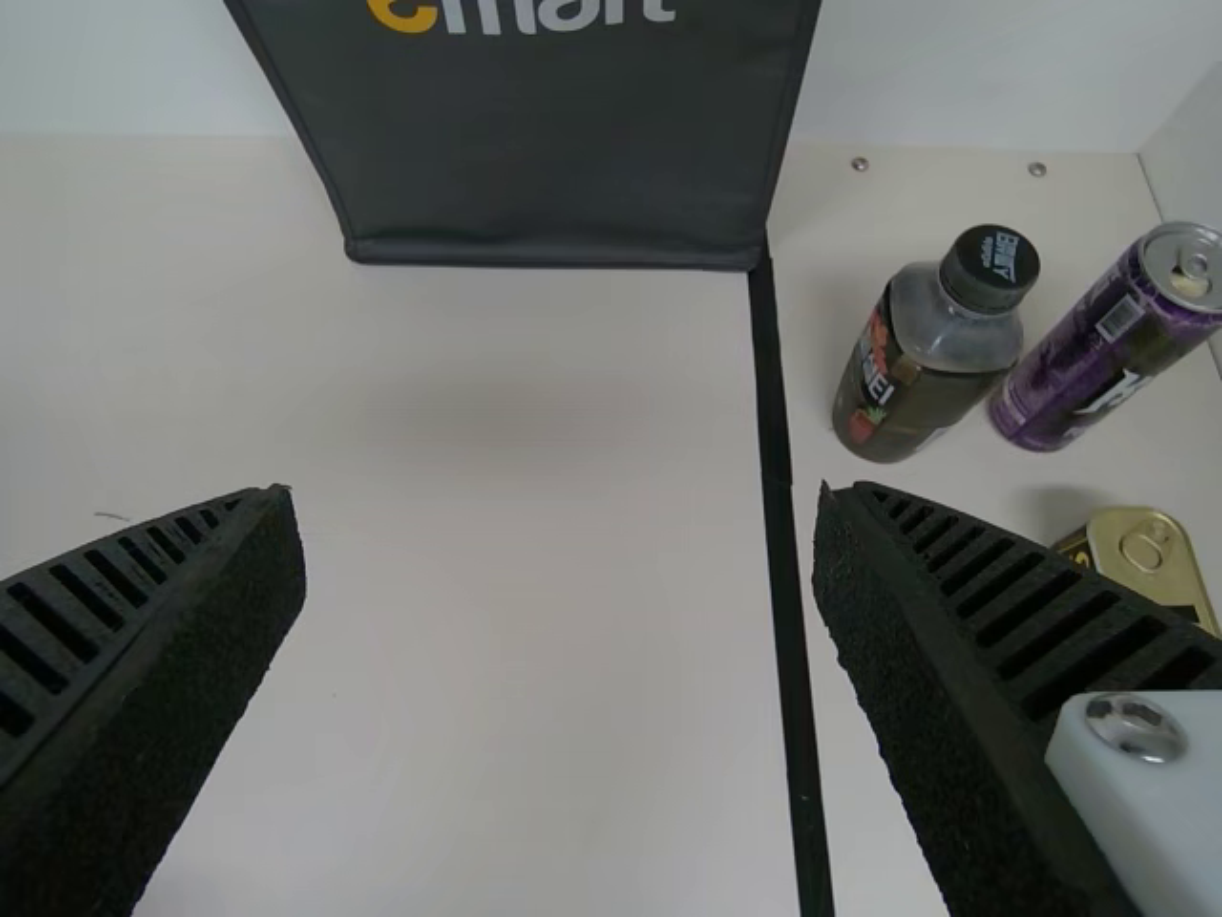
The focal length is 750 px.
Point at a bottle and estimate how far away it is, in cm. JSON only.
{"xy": [940, 342], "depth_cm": 37.0}
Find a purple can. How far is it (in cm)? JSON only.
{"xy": [1156, 304], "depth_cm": 36.1}
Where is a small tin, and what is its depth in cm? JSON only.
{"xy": [1135, 545], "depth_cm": 41.3}
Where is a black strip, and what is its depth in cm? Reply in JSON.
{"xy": [770, 383], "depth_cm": 50.7}
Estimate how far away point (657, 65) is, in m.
0.402
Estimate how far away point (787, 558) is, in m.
0.455
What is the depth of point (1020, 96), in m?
0.563
